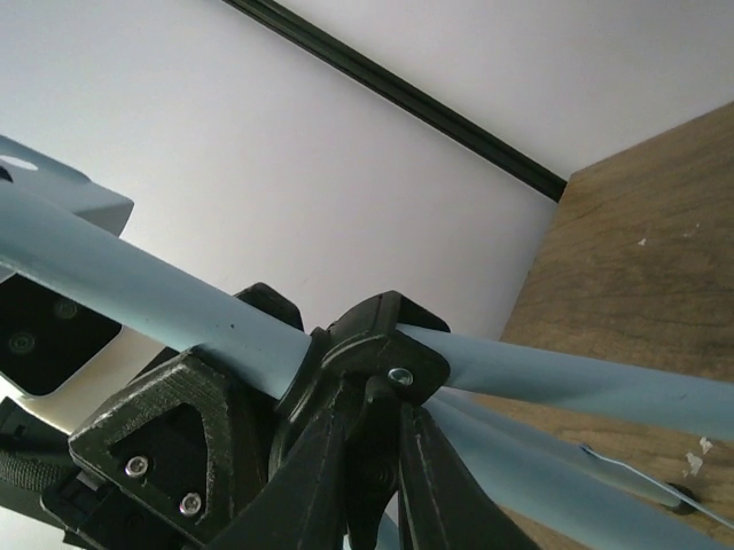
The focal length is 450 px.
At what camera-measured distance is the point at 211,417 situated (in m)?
0.114

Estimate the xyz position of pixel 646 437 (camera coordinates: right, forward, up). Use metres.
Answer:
(0.234, 0.368, -0.135)

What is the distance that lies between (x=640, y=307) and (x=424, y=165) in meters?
0.408

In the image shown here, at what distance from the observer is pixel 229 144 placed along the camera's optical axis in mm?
683

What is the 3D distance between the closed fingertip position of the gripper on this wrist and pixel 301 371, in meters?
0.027

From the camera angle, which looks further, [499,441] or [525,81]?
[525,81]

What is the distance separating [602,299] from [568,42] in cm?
29.4

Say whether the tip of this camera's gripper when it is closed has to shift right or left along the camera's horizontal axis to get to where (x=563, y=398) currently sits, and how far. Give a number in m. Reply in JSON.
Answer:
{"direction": "right", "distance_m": 0.046}

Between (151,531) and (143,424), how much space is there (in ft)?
0.174

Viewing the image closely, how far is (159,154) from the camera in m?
0.662

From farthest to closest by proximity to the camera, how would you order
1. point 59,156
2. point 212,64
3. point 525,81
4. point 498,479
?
point 212,64
point 59,156
point 525,81
point 498,479

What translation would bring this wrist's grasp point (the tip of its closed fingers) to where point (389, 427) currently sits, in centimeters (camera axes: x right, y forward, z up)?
(0.4, -0.2, 0.2)

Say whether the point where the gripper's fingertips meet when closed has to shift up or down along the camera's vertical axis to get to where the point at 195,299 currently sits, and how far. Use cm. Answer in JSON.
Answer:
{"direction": "up", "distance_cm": 2.8}

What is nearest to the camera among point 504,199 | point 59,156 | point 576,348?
point 576,348

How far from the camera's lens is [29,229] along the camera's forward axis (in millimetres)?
103

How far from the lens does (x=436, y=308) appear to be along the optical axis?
28.79 inches

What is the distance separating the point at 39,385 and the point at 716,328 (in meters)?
0.449

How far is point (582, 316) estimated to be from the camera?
1.711ft

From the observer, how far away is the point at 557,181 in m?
0.763

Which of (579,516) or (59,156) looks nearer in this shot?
(579,516)

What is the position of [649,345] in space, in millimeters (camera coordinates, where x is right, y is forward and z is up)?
(264, 411, -65)

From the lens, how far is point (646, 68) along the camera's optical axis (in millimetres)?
485

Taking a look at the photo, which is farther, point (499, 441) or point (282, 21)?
point (282, 21)

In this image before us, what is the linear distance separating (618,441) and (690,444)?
66 mm

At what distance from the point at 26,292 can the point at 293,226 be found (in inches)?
21.19

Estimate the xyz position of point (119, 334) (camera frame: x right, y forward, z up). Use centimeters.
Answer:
(-9.7, 17.6, -2.3)

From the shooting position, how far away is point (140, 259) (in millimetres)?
111
